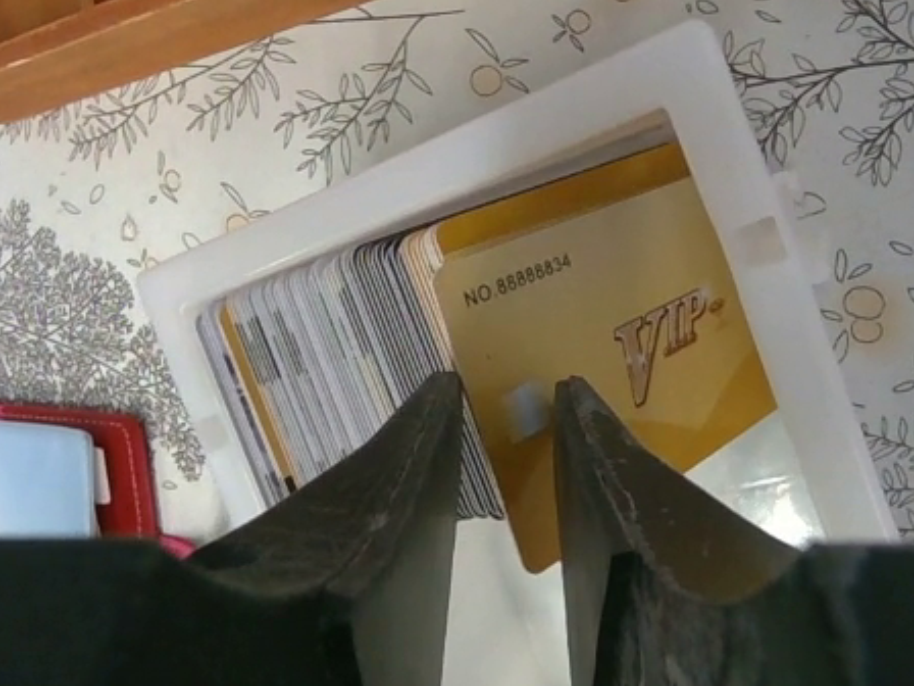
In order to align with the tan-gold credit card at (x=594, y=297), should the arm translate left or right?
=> right
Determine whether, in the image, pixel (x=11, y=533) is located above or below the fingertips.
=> below
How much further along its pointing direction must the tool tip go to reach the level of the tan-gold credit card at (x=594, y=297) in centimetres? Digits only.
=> 1.2
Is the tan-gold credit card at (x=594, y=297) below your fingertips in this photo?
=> no
